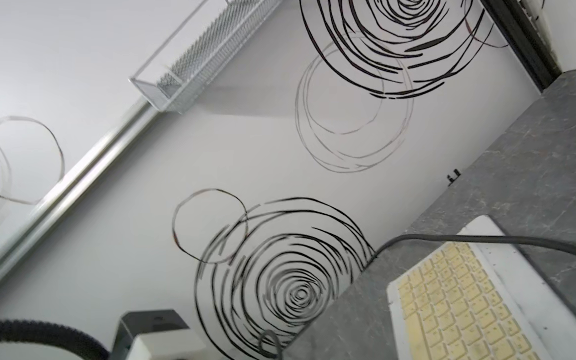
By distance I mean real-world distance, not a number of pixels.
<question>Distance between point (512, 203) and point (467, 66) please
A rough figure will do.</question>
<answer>11 inches</answer>
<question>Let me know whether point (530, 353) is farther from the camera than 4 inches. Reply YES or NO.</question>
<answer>YES</answer>
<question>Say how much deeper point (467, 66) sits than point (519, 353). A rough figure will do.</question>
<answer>12 inches</answer>
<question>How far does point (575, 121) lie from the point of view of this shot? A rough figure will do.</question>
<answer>14 inches</answer>
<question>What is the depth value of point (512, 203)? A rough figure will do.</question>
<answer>14 inches</answer>
